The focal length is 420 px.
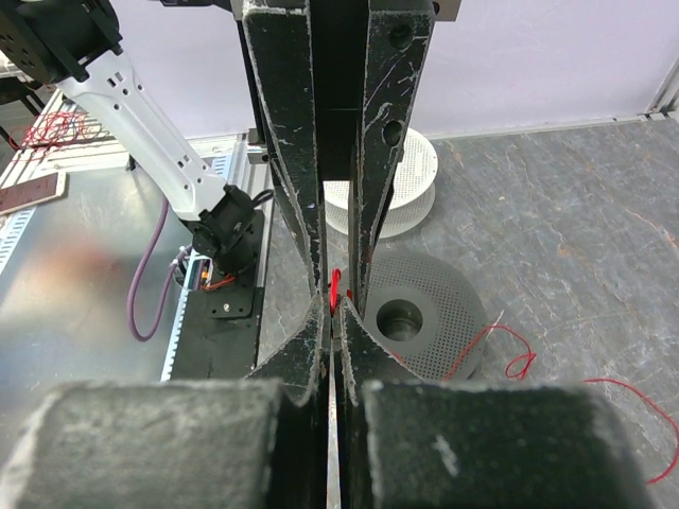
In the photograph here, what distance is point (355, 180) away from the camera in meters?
0.169

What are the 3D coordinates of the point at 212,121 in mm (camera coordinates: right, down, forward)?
(-245, -263, 811)

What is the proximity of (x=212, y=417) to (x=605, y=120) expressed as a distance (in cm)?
91.6

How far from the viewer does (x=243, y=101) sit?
77.6 cm

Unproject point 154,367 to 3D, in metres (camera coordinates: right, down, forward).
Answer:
(-0.253, 0.155, 0.569)

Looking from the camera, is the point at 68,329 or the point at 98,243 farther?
the point at 98,243

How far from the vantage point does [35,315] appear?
644mm

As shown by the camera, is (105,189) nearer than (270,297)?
No

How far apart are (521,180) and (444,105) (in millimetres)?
217

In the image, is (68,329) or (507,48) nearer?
(68,329)

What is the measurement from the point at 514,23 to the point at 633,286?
1.454 feet

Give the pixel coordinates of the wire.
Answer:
[334, 286]

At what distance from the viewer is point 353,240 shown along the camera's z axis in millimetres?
172

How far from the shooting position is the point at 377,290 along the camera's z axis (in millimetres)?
522

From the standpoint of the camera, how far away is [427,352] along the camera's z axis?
46.7cm

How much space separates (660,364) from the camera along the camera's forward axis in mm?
489

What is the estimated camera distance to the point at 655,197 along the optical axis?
2.052 ft

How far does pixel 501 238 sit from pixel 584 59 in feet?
1.219
